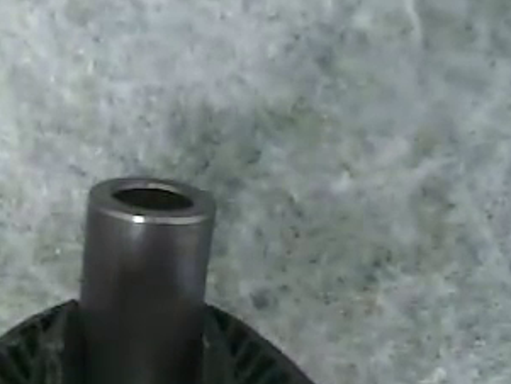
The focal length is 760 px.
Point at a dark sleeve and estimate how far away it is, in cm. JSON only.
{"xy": [143, 274], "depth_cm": 11.1}
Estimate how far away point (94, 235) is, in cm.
11.3
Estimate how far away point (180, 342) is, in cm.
11.6
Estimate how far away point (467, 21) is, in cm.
13.3
